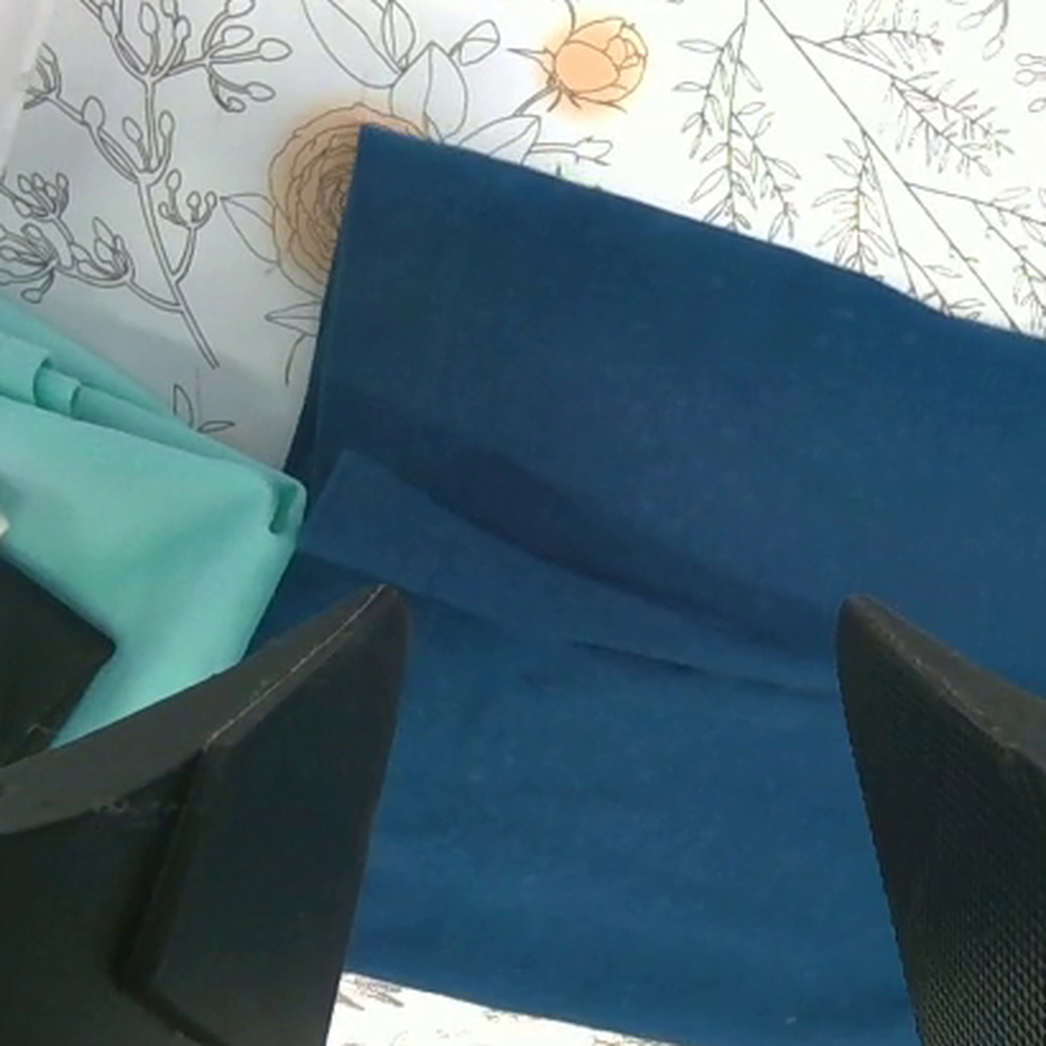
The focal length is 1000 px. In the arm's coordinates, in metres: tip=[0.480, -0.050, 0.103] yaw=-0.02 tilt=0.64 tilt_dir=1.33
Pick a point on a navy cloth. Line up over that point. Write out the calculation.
Navy cloth: at (623, 432)
Where the gripper would land: (563, 488)
Offset right in the image: about 0.014 m
Offset up in the image: about 0.012 m
Image right, in the arm's axes = (cos(yaw), sin(yaw)) = (cos(-0.02), sin(-0.02)) = (1.000, -0.020)
Image up, in the arm's axes = (-sin(yaw), cos(yaw)) = (0.020, 1.000)
Move = offset right * image right + offset up * image up = 0.014 * (1.000, -0.020) + 0.012 * (0.020, 1.000) = (0.014, 0.012) m
New position = tip + move = (0.480, -0.050) + (0.014, 0.012) = (0.494, -0.038) m
Length of the move = sqrt(0.014^2 + 0.012^2) = 0.018 m
Lined up already (within 0.02 m)? 0.018 < 0.02, so yes
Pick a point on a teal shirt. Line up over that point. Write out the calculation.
Teal shirt: at (164, 534)
Where the gripper would land: (563, 488)
Offset right in the image: about -0.081 m
Offset up in the image: about -0.003 m
Image right, in the arm's axes = (cos(yaw), sin(yaw)) = (cos(-0.02), sin(-0.02)) = (1.000, -0.020)
Image up, in the arm's axes = (-sin(yaw), cos(yaw)) = (0.020, 1.000)
Move = offset right * image right + offset up * image up = -0.081 * (1.000, -0.020) + (-0.003) * (0.020, 1.000) = (-0.081, -0.001) m
New position = tip + move = (0.480, -0.050) + (-0.081, -0.001) = (0.399, -0.051) m
Length of the move = sqrt((-0.081)^2 + (-0.001)^2) = 0.081 m
Lined up already (within 0.02 m)? 0.081 >= 0.02, so no
